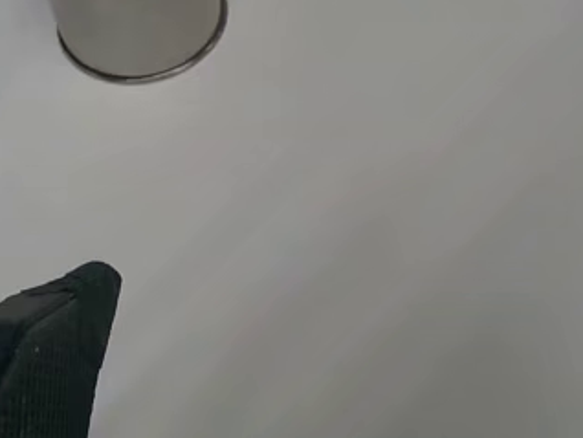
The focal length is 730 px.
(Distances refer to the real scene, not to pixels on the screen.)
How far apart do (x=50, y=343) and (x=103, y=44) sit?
0.606 ft

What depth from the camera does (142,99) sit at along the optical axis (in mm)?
250

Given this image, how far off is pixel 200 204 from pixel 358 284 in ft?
0.187

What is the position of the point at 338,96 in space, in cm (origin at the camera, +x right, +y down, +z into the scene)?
(1.6, -4.1, 24.4)

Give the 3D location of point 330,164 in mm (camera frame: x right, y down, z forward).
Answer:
(13, -17, 230)

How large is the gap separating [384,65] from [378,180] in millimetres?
48

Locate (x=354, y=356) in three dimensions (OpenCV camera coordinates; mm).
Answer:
(17, 36, 189)

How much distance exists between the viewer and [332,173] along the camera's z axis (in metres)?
0.228

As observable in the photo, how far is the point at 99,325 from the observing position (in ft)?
0.314

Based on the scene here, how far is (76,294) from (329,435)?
10.3 centimetres

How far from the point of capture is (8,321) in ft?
0.248

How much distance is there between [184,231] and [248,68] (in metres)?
0.068

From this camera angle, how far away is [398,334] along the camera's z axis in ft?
0.626

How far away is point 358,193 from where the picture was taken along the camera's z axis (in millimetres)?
223

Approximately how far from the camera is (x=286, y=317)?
19.9cm

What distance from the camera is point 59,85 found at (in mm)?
255

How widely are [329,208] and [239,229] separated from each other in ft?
0.092

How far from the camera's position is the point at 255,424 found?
0.177 m
